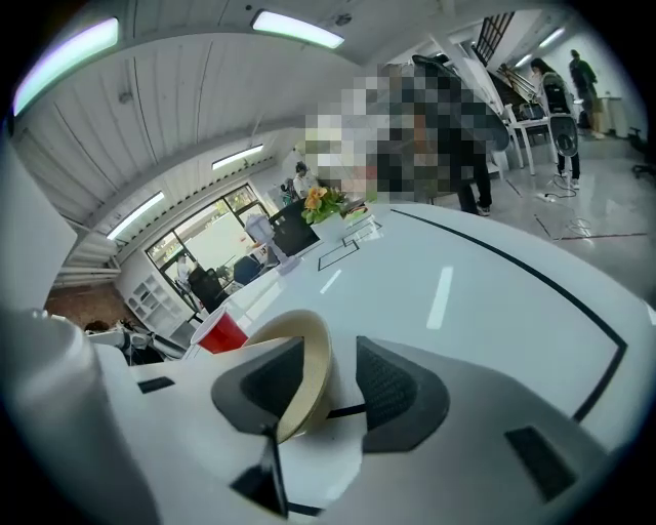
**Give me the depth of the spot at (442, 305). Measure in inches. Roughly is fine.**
5

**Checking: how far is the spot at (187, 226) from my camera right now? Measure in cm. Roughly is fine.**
282

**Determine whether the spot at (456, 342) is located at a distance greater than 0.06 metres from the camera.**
Yes.

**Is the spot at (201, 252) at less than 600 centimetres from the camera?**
Yes.

